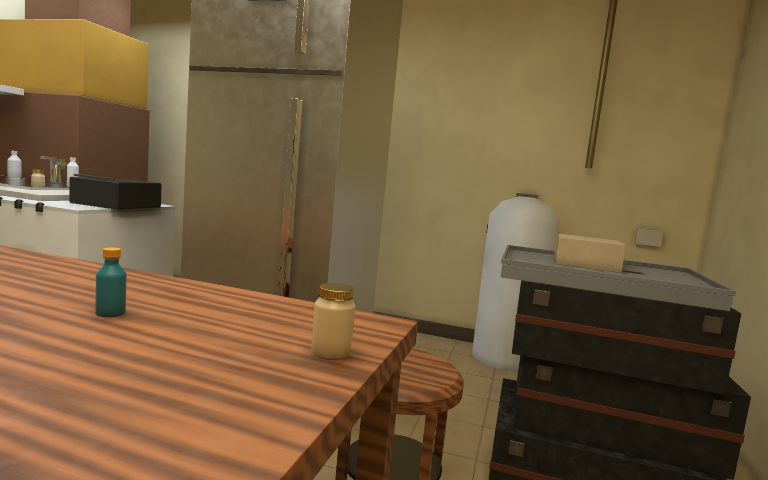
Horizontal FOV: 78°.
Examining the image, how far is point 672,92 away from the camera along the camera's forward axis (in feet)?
9.637

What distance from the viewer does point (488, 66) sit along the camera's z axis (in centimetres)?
324.2

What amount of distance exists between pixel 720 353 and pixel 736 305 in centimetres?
126.3

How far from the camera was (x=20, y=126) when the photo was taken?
3.167 meters

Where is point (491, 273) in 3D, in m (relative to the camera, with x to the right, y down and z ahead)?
(0.679, 0.212, 2.997)

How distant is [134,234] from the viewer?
94.12 inches

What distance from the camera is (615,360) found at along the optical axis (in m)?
1.541

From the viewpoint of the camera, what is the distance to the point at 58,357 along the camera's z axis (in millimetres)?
774

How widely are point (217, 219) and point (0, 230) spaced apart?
3.662 ft

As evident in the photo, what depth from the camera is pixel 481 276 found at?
339.6 cm

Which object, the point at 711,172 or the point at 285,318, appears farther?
the point at 711,172

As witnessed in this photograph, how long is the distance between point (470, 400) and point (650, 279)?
1305 millimetres

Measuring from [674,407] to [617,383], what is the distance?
180mm

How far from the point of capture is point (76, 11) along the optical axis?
307.4 centimetres

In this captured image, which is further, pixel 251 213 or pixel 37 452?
pixel 251 213

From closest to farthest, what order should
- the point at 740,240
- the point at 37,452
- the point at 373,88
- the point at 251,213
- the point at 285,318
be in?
1. the point at 37,452
2. the point at 285,318
3. the point at 251,213
4. the point at 373,88
5. the point at 740,240

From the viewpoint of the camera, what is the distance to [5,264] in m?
1.322

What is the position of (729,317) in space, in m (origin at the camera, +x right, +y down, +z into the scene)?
(1.044, 0.234, 1.434)

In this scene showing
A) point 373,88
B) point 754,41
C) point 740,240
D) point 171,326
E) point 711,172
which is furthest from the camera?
point 711,172

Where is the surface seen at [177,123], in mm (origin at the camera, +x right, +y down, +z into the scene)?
(-1753, -989, 4029)

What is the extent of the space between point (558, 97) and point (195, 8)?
2261 millimetres

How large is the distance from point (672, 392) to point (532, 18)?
2527mm

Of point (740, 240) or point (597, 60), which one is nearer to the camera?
point (740, 240)
